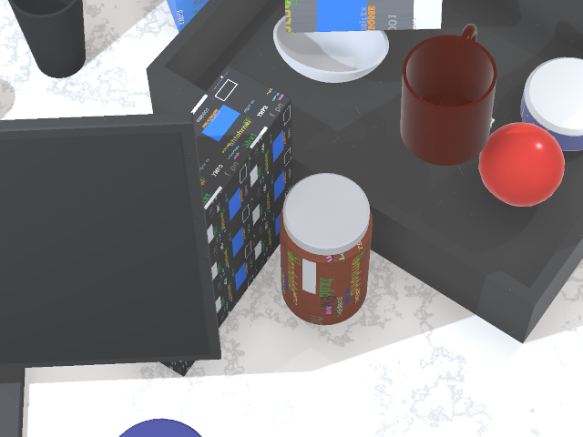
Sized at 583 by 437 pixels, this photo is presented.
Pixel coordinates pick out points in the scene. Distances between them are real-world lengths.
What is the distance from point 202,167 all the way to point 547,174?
327 millimetres

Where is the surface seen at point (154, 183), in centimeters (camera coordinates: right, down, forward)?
(-8.5, -2.2, 93.9)

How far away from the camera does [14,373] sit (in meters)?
1.26

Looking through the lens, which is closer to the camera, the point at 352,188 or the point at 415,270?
the point at 352,188

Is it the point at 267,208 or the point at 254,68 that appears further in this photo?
the point at 254,68

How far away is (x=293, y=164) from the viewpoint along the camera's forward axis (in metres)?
1.29

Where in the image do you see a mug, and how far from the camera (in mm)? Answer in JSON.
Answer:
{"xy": [447, 84], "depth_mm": 1328}

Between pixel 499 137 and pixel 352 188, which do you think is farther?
pixel 499 137

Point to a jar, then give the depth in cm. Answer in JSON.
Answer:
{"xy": [325, 248], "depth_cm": 117.0}

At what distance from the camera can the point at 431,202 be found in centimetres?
134.7

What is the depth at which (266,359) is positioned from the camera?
4.193 feet

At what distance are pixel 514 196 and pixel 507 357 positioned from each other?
0.14 m

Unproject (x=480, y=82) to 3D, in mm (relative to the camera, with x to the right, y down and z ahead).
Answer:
(163, -117, 1300)

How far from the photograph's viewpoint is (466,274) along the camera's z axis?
1250mm

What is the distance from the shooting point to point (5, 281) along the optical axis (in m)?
1.05

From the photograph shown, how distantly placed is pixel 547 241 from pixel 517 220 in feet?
0.10

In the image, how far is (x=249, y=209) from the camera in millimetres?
1203

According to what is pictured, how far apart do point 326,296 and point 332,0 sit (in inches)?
10.73

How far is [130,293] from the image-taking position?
3.521ft
